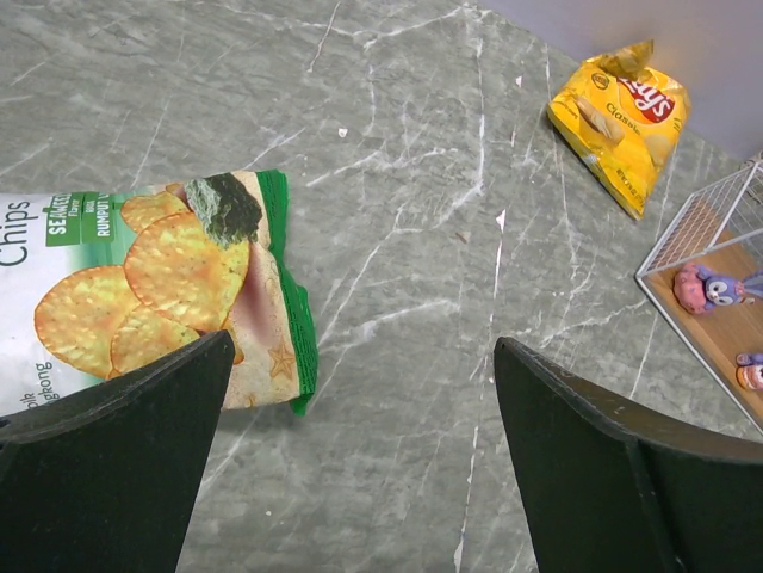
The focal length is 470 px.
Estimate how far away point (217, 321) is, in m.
0.245
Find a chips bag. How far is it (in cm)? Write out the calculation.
Pixel: (621, 112)
Opposite edges: (584, 62), (666, 161)
Size in pixels = sqrt((666 - 584)^2 + (161 - 62)^2) = 129 px
True size ≈ 15.9 cm
Depth = focal length * true size / size in pixels = 470 * 15.9 / 129 = 57.9 cm
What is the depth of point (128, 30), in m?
0.373
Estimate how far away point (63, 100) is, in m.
0.336
